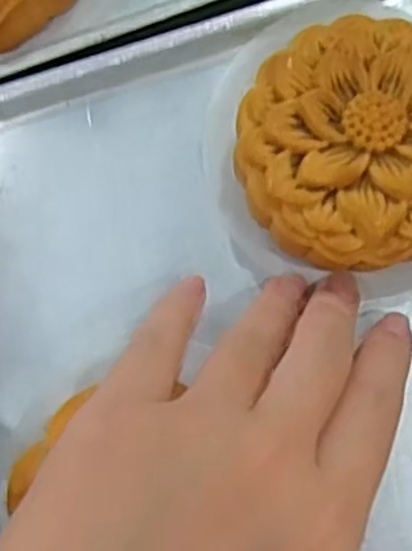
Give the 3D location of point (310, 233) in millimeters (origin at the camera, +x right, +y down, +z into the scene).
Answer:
(30, -12, 221)

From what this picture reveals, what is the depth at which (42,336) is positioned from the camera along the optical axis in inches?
9.84

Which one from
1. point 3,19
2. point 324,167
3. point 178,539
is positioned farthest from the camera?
point 3,19

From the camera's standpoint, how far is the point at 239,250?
0.250 meters

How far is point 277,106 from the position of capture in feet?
0.729

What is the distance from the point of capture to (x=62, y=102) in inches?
10.07

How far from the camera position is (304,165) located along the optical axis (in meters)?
0.219

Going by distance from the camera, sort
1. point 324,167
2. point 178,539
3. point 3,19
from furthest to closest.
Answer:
point 3,19 → point 324,167 → point 178,539

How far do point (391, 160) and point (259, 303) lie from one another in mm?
56

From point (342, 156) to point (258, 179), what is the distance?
0.025m

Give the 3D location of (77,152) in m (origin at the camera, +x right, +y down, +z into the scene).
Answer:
(-0.043, -0.041, 0.253)

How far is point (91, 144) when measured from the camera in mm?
253

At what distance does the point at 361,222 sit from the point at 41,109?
4.43 inches

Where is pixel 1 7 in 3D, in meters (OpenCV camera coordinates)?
(-0.064, -0.085, 0.241)

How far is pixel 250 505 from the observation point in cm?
15.4

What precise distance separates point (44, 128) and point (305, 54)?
0.089 meters

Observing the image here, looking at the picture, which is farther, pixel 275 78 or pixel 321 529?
pixel 275 78

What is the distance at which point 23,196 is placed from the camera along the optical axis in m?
0.251

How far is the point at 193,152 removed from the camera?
25.3 centimetres

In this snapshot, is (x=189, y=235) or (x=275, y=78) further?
(x=189, y=235)

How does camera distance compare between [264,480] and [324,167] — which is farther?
[324,167]
